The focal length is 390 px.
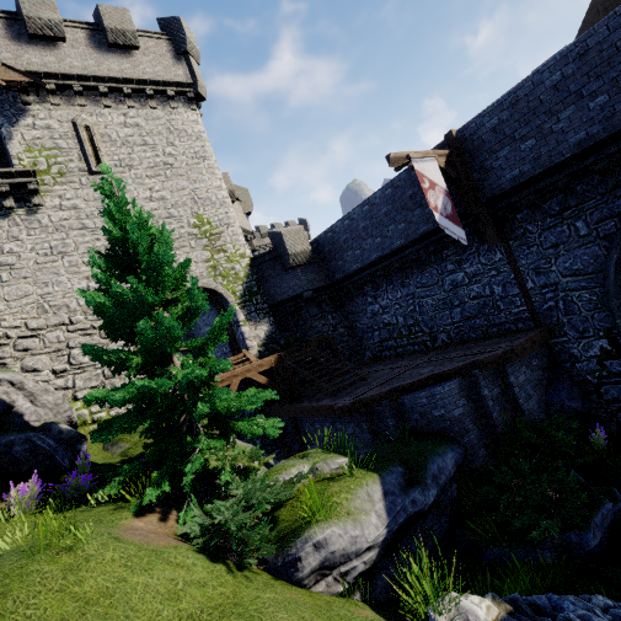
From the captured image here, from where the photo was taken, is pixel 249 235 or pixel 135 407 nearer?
pixel 135 407

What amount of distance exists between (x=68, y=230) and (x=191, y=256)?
480 centimetres

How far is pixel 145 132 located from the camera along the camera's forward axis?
18.7m

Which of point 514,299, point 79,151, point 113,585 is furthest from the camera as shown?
point 79,151

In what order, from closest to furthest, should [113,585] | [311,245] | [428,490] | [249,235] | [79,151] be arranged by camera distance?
[113,585] → [428,490] → [79,151] → [311,245] → [249,235]

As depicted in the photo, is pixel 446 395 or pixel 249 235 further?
pixel 249 235

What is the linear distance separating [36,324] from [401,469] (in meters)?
13.6

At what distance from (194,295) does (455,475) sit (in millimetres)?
7904

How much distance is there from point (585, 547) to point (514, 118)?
10823mm

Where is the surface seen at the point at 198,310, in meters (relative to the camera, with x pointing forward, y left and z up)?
(9.23, 2.56, 0.01)

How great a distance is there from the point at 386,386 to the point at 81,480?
822cm

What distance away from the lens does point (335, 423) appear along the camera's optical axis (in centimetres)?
1370

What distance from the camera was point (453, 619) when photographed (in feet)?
14.2

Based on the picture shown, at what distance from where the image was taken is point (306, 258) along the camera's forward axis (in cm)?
1951

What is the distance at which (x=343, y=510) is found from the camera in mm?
7033

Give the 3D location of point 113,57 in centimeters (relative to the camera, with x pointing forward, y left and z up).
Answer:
(1833, 900, 1167)

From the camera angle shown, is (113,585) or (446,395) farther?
(446,395)

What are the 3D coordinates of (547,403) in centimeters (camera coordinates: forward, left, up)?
(1182, -731, -286)

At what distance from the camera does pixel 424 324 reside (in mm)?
16621

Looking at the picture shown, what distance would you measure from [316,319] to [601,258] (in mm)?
12343

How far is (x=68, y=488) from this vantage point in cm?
851

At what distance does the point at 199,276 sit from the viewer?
18.4 metres
